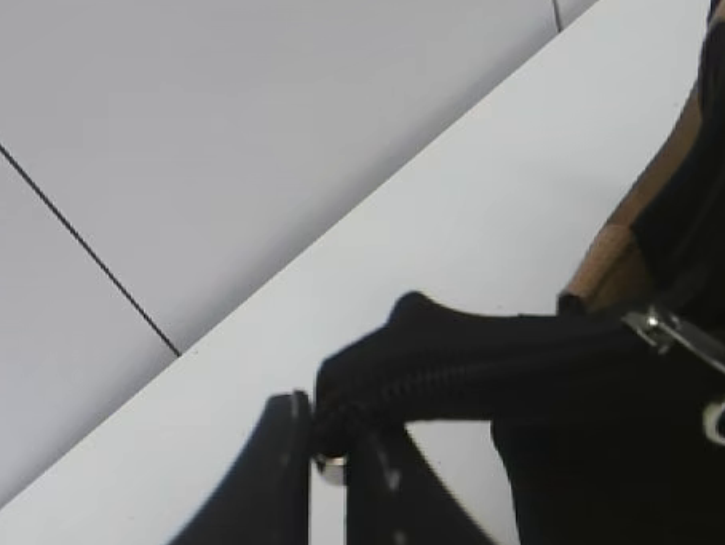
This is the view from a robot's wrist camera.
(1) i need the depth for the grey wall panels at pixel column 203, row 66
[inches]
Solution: 17.5 inches
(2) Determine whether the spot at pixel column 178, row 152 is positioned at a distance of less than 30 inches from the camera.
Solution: yep
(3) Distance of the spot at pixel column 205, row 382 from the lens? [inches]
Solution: 17.0 inches
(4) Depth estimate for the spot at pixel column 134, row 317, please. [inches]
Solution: 19.1 inches
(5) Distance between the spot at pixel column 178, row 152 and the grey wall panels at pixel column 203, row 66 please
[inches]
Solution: 2.1 inches
